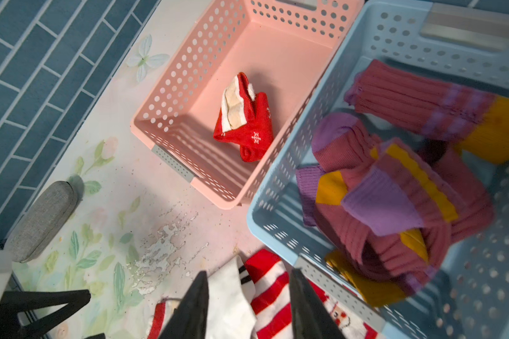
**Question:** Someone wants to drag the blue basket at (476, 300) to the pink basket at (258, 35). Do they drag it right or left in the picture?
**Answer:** Left

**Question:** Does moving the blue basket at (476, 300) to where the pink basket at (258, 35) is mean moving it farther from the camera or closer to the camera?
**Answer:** Farther

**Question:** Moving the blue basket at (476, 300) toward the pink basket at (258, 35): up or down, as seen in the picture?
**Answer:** Up

